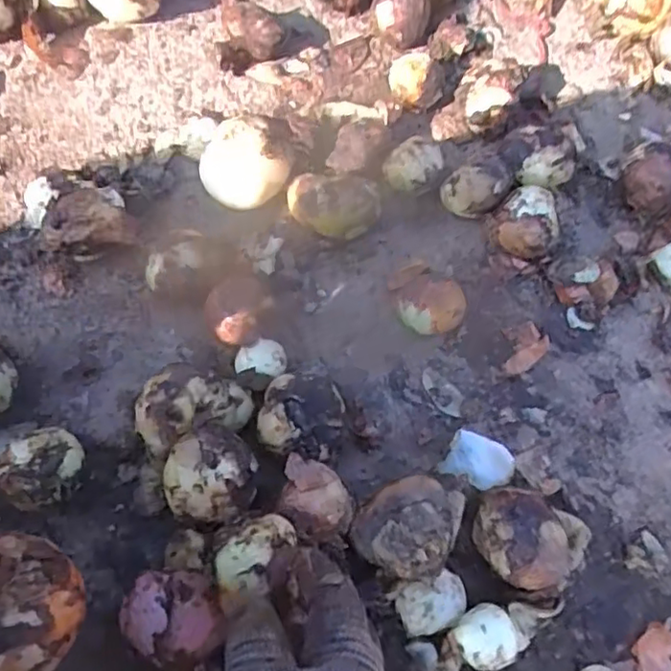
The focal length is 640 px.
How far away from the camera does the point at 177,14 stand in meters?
0.667

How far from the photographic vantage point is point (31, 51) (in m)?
0.611

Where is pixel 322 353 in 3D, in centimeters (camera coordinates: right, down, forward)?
(-1.1, 1.5, 53.0)

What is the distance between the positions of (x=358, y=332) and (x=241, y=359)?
0.110 metres

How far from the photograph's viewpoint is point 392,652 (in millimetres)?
437

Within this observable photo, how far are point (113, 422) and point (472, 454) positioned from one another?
27.7 centimetres

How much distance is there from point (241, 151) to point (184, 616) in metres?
0.354

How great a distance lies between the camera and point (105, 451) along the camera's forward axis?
0.485 metres

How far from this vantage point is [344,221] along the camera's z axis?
0.544m

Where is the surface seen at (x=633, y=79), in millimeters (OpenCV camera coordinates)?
(314, -270, 676)

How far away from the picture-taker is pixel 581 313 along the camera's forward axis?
549mm

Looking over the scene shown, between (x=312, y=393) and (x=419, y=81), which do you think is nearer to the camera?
(x=312, y=393)

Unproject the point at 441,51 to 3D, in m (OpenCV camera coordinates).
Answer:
(0.109, -0.294, 0.662)

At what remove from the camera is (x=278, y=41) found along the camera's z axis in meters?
0.628

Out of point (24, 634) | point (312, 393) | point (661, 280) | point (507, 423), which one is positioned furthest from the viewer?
point (661, 280)

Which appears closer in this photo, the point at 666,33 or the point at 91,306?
the point at 91,306

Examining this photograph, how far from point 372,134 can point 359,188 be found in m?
0.066

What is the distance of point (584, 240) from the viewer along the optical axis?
588 mm

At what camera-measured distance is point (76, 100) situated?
0.614 metres

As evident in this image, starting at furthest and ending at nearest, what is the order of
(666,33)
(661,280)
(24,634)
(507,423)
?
(666,33), (661,280), (507,423), (24,634)

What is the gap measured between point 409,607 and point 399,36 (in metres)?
0.534

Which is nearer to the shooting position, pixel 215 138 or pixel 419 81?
pixel 215 138

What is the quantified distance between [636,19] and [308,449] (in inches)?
22.73
